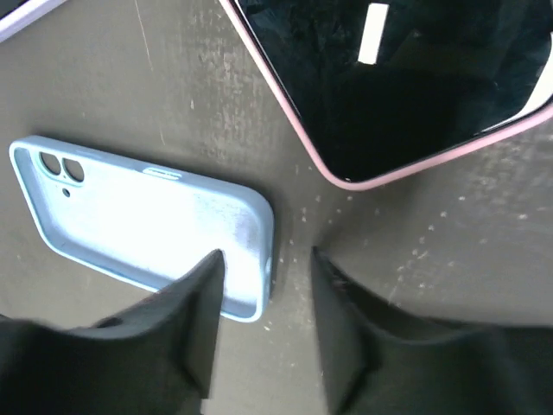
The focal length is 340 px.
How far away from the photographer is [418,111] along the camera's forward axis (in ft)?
0.329

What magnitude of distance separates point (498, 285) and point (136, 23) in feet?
0.564

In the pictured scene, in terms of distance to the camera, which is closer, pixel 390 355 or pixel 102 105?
pixel 390 355

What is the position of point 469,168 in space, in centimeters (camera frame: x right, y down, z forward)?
(6.4, -1.4, 11.1)

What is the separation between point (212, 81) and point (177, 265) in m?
0.104

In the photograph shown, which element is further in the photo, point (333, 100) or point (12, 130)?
point (12, 130)

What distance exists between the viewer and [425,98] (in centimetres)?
9.8

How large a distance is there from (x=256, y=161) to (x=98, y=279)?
6.40 inches

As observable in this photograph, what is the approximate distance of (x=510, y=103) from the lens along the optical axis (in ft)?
0.296

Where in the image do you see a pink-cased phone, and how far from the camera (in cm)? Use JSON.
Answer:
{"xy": [406, 86], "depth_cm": 9.8}

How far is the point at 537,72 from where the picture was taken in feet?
0.279

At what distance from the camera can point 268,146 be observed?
13.6 centimetres

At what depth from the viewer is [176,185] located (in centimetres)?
15.1

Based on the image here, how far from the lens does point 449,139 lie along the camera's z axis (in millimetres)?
101

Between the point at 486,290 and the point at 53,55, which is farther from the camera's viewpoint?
the point at 53,55

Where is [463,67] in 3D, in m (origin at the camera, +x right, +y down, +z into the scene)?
(0.051, -0.039, 0.091)

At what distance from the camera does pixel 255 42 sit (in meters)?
0.107
